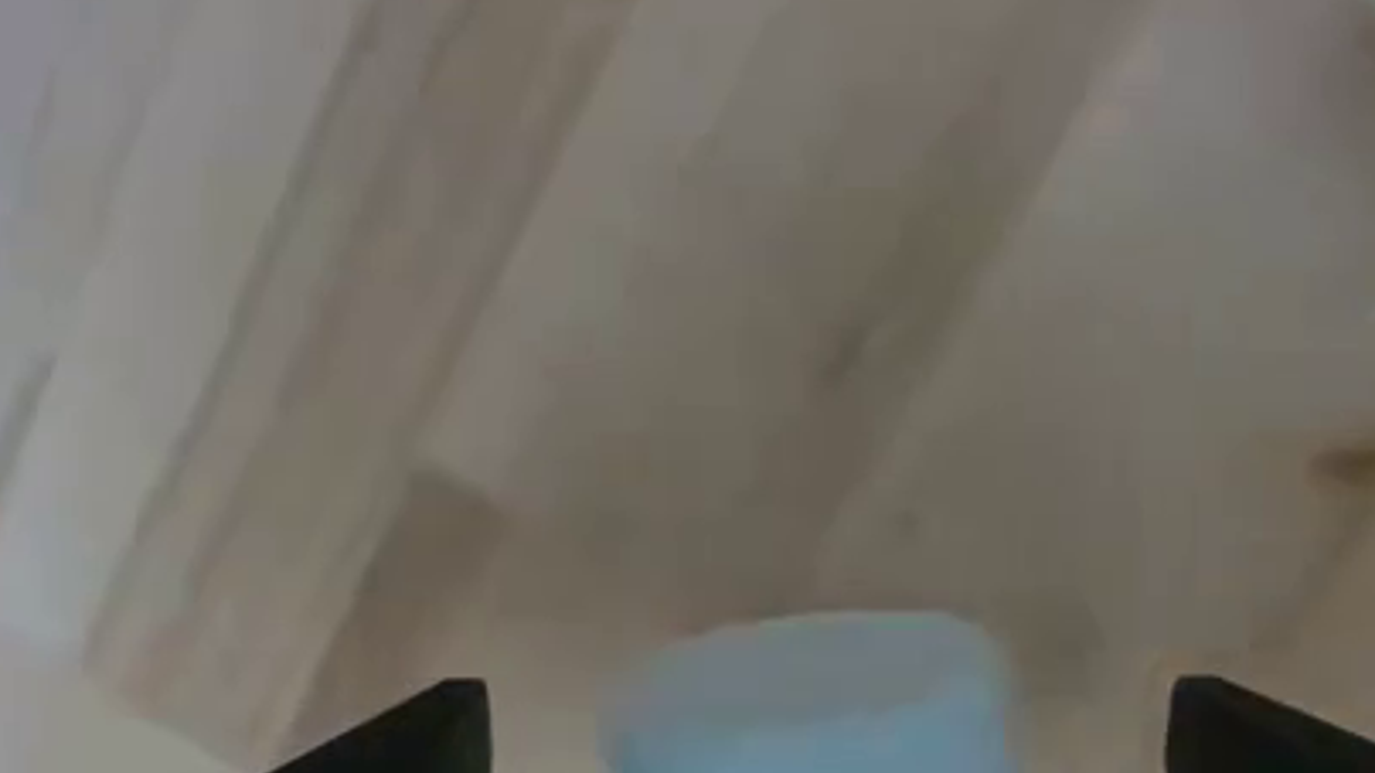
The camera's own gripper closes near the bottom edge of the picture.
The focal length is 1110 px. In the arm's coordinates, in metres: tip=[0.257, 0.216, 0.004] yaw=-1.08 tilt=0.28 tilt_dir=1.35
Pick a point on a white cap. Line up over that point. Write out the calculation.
White cap: at (808, 730)
Where the gripper would land: (854, 743)
Offset right in the picture ≈ -0.003 m
Offset up in the picture ≈ 0.005 m
Picture right, in the arm's axes = (cos(yaw), sin(yaw)) = (cos(-1.08), sin(-1.08)) = (0.471, -0.882)
Picture up, in the arm's axes = (-sin(yaw), cos(yaw)) = (0.882, 0.471)
Move = offset right * picture right + offset up * picture up = -0.003 * (0.471, -0.882) + 0.005 * (0.882, 0.471) = (0.003, 0.005) m
Target = tip + move = (0.257, 0.216) + (0.003, 0.005) = (0.260, 0.221) m
Distance to move = sqrt(0.003^2 + 0.005^2) = 0.006 m
Already lined up (within 0.02 m)? 0.006 < 0.02, so yes
